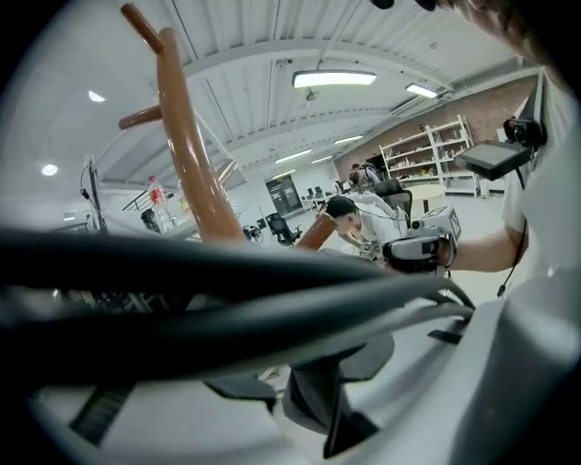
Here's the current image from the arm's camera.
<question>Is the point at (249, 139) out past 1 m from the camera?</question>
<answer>Yes.</answer>
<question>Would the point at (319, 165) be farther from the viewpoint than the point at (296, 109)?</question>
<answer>Yes.</answer>
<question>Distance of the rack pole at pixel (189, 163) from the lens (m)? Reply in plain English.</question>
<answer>Approximately 0.09 m.</answer>
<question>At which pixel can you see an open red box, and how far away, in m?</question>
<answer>I don't see any open red box in this image.</answer>
